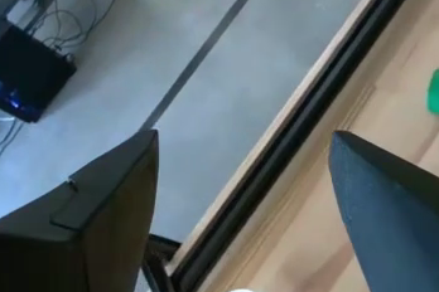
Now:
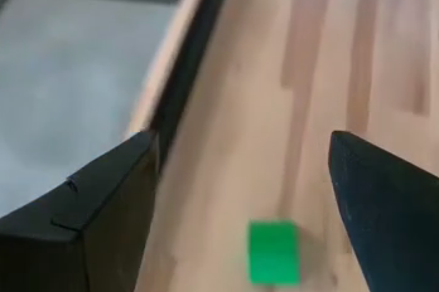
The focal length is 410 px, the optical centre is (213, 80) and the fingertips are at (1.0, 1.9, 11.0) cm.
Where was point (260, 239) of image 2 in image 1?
out of view
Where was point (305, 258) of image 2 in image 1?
out of view
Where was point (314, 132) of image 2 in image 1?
out of view
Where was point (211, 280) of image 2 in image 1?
[398, 106]
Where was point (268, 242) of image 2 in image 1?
out of view
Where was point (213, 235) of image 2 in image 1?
[408, 78]
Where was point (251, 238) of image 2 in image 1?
[432, 81]
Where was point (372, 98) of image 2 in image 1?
out of view
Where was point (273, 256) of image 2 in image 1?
out of view
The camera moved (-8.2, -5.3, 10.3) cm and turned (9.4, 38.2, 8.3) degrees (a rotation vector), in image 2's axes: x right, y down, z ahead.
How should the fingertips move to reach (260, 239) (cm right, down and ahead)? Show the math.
Match in image 1: out of view, so can't triangulate
Estimated depth ≈ 25.6 cm
Right of the camera = (x − centre x) × depth / focal length = (260 − 213) × 25.6 / 410 = 2.9 cm
Down from the camera = (y − centre y) × depth / focal length = (239 − 80) × 25.6 / 410 = 9.9 cm
From the fingertips = (right, down, depth) − fingertips = (2.9, 9.9, 25.6) − (1.0, 1.9, 11.0) = (1.9, 8.0, 14.6) cm
Between the fingers? no
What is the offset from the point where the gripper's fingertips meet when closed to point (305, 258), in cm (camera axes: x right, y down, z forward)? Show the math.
Match in image 1: out of view, so can't triangulate
Estimated depth ≈ 26.3 cm
Right of the camera = (x − centre x) × depth / focal length = (305 − 213) × 26.3 / 410 = 5.9 cm
Down from the camera = (y − centre y) × depth / focal length = (258 − 80) × 26.3 / 410 = 11.4 cm
From the fingertips = (right, down, depth) − fingertips = (5.9, 11.4, 26.3) − (1.0, 1.9, 11.0) = (4.9, 9.5, 15.3) cm
Between the fingers? no
